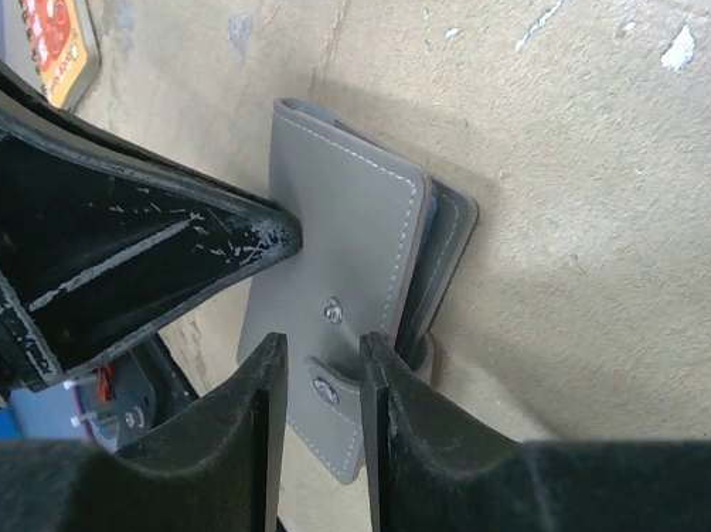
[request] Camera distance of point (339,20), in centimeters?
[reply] I'd say 17 centimeters.
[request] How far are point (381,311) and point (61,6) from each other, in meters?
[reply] I'd say 0.29 meters.
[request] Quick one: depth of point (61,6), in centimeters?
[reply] 31 centimeters or so.
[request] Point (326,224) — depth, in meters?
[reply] 0.16 meters.
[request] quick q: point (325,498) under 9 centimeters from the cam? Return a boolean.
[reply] false
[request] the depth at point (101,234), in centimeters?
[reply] That's 15 centimeters.
